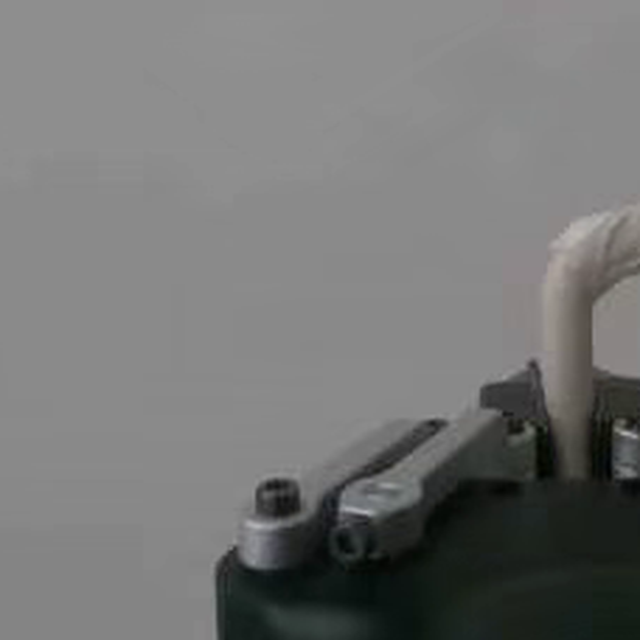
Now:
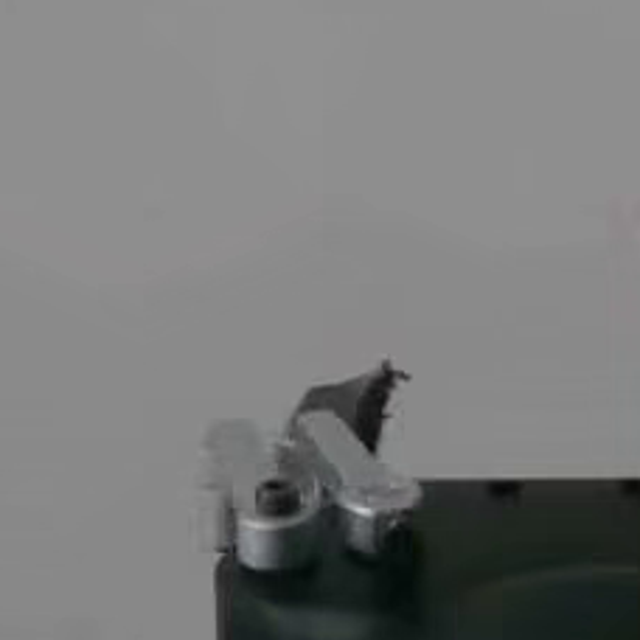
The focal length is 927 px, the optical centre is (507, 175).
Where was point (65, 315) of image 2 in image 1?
[12, 167]
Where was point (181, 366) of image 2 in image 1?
[142, 232]
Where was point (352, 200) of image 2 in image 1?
[346, 57]
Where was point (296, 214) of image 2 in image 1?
[281, 69]
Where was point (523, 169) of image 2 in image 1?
[539, 35]
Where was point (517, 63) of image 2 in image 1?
out of view
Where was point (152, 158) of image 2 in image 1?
out of view
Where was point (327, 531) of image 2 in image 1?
on the gripper
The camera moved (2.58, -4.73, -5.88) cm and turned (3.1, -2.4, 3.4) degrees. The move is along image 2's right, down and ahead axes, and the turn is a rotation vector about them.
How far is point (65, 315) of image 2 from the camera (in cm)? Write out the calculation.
Match in image 1: (12, 167)
Lens distortion: small
With the camera's turn undone = (12, 167) rotated by (-3.1, 2.4, -3.4) degrees = (62, 244)
Parallax in y = 244 - 315 = -71 px
Pixels from centre = 244 - 175 = 69 px
Depth = (focal length * move down - pixels from centre * move ahead) / parallax = (927 * (-4.73) - 69 * (-5.88)) / (-71) = (-4384.71 - (-405.72)) / (-71) = -3978.99 / (-71) = 56.0 cm
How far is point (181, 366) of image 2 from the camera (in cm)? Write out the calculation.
Match in image 1: (142, 232)
Lens distortion: small
With the camera's turn undone = (142, 232) rotated by (-3.1, 2.4, -3.4) degrees = (190, 302)
Parallax in y = 302 - 366 = -64 px
Pixels from centre = 302 - 175 = 127 px
Depth = (focal length * move down - pixels from centre * move ahead) / parallax = (927 * (-4.73) - 127 * (-5.88)) / (-64) = (-4384.71 - (-746.76)) / (-64) = -3637.95 / (-64) = 56.8 cm
